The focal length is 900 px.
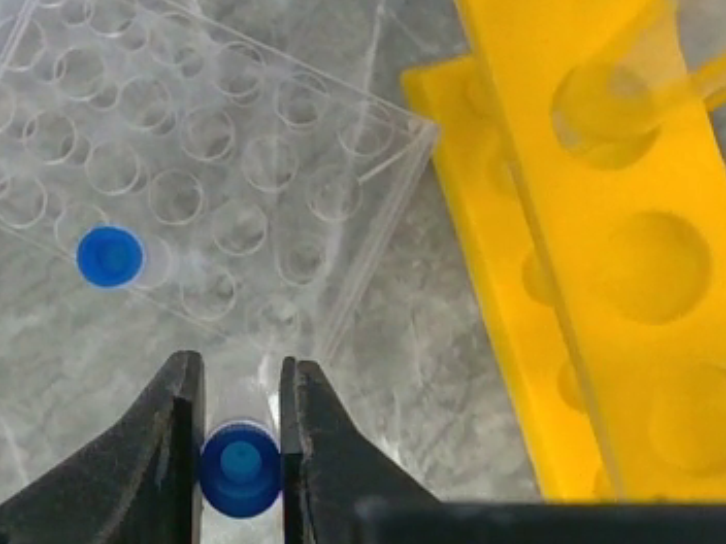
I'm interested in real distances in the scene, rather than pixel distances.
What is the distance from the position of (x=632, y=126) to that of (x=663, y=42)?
27 mm

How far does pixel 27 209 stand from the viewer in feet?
0.868

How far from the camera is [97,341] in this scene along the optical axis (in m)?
0.265

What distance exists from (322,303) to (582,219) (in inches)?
4.14

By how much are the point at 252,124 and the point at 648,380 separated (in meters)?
0.140

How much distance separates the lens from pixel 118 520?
0.262 feet

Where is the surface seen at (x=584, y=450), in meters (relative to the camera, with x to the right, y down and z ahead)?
(0.062, 0.051, 0.260)

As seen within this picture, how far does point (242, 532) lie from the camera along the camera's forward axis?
0.875ft

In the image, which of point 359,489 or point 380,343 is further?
point 380,343

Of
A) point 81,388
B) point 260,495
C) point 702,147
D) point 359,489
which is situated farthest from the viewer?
point 81,388

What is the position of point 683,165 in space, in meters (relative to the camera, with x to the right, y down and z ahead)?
(0.063, -0.021, 0.182)

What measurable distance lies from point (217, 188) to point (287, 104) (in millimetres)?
33

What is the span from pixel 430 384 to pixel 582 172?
10.6 cm

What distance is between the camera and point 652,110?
15.6cm

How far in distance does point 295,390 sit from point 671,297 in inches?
3.55

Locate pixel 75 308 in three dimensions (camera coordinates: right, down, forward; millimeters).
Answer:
(-88, 11, 265)

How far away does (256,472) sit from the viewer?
0.124m

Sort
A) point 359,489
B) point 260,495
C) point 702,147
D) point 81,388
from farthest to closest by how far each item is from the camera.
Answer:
point 81,388 → point 702,147 → point 260,495 → point 359,489

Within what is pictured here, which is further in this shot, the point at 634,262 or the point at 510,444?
the point at 510,444

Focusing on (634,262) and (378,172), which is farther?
(378,172)

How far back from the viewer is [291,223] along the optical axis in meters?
0.268

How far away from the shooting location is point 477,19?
18.1 centimetres

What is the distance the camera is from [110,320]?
0.872 ft
